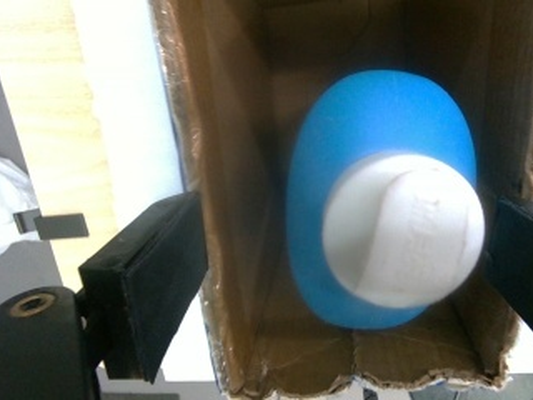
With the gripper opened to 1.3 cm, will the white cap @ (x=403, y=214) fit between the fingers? no
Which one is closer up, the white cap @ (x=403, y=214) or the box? the white cap
